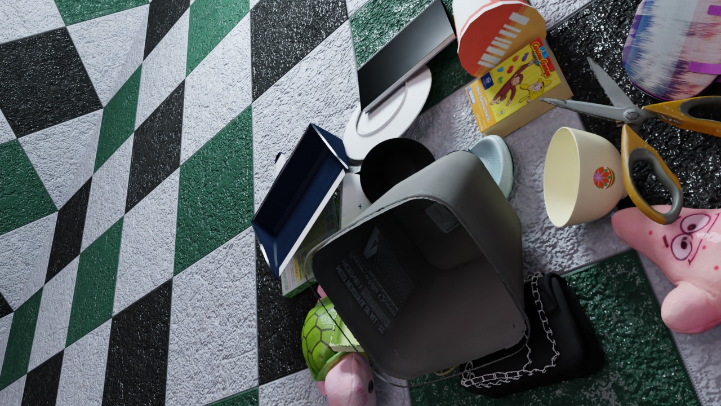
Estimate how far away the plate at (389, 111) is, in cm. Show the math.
Edge pixels: (342, 142), (431, 83)
True size ~ 18.8 cm
Size in the image = sqrt((431 - 342)**2 + (142 - 83)**2) = 107 px
Focal length ~ 520 px
Distance = focal length * true size / size in the image = 520 * 18.8 / 107 = 91.4 cm
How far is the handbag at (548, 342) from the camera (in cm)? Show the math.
Edge pixels: (464, 365), (603, 365)
True size ~ 16.4 cm
Size in the image = 603 - 464 = 139 px
Distance = focal length * true size / size in the image = 520 * 16.4 / 139 = 61.4 cm
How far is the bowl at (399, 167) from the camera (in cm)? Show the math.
Edge pixels: (362, 191), (426, 147)
True size ~ 12.6 cm
Size in the image = sqrt((426 - 362)**2 + (191 - 147)**2) = 78 px
Distance = focal length * true size / size in the image = 520 * 12.6 / 78 = 84.0 cm
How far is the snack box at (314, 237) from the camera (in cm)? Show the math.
Edge pixels: (340, 209), (283, 296)
True size ~ 19.5 cm
Size in the image = sqrt((340 - 283)**2 + (296 - 209)**2) = 104 px
Distance = focal length * true size / size in the image = 520 * 19.5 / 104 = 97.5 cm
